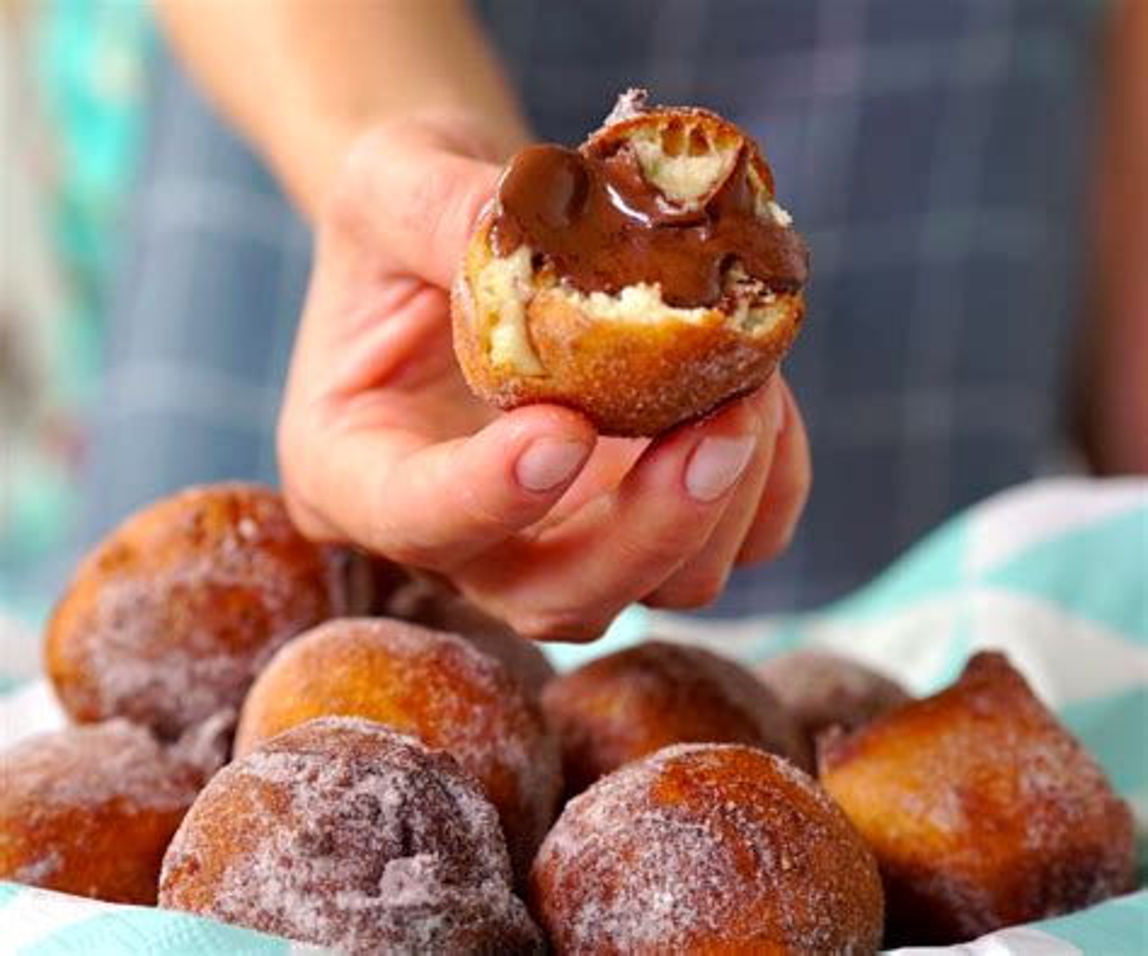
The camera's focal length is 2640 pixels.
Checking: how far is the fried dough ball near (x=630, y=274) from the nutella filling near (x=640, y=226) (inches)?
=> About 0.3 inches.
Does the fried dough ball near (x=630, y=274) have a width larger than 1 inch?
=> yes
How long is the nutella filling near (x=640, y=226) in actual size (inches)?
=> Looks like 1.7 inches.
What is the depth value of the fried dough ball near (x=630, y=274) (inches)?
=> It's 14.1 inches away.
